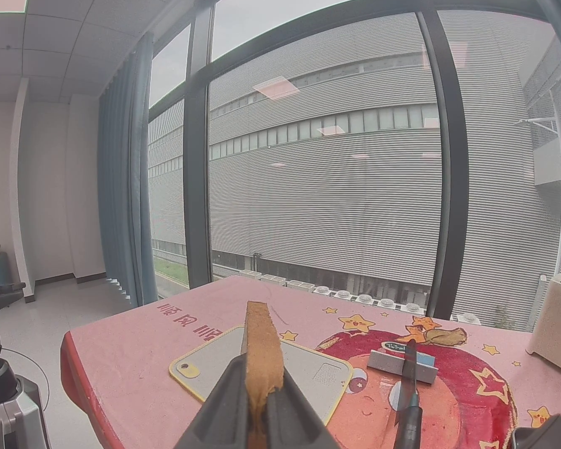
The z-distance from the camera to the point at (65, 180) is 7 feet.
Weighing the point at (402, 216) against the point at (349, 336) for camera distance, the nearer is the point at (349, 336).
Looking at the point at (198, 158) and the point at (81, 207), what sits nearer the lens is the point at (198, 158).
Relative to the camera, the point at (71, 270) sits at a depth of 7 feet.
The distance of the point at (71, 270) from the point at (198, 158) is about 9 feet.
The point at (402, 216) lies at a distance from the point at (81, 207) of about 12 feet.
Measured point to point, the point at (349, 336) and the point at (81, 274) are 12 feet apart.
